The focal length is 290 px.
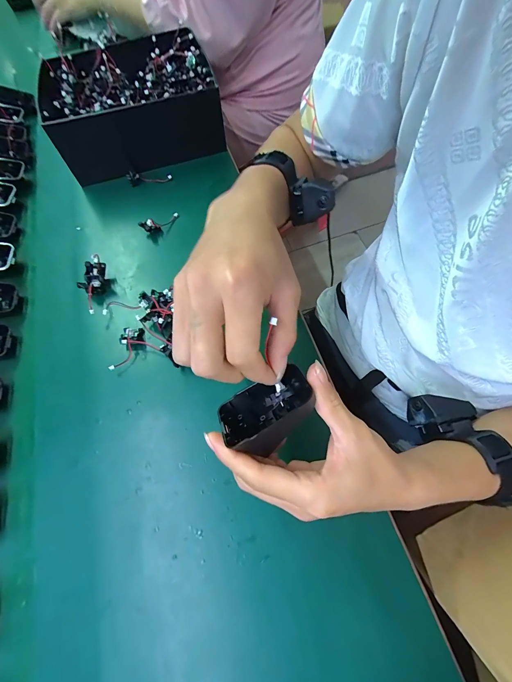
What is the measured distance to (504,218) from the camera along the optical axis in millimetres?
192

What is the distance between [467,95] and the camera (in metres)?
0.18

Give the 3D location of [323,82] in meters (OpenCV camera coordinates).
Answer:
(0.062, -0.235, 0.267)

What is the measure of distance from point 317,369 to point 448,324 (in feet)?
0.51

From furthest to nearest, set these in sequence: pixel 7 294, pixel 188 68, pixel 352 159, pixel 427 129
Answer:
pixel 188 68 > pixel 7 294 > pixel 352 159 > pixel 427 129

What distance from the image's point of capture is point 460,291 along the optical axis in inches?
9.57

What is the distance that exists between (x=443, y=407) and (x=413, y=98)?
25.7 cm

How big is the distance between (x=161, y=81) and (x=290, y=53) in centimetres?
47.0

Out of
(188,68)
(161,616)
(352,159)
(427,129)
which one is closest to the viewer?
(427,129)

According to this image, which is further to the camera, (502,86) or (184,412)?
(184,412)

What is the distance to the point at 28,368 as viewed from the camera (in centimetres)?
33.8

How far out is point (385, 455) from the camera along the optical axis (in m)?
0.21

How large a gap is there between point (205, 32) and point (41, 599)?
35.04 inches

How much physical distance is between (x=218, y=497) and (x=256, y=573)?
0.06 meters

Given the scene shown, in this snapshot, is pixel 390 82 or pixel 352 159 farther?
pixel 352 159

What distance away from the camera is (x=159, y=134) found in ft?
1.36

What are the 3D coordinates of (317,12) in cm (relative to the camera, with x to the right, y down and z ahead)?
(14.6, -78.0, 69.5)

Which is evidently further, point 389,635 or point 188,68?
point 188,68

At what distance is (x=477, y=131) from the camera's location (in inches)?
7.45

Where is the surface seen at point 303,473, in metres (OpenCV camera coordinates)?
(0.032, 0.089, 0.195)

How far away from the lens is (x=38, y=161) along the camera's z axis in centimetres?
51.1

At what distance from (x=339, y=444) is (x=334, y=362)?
187mm

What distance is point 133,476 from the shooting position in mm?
268
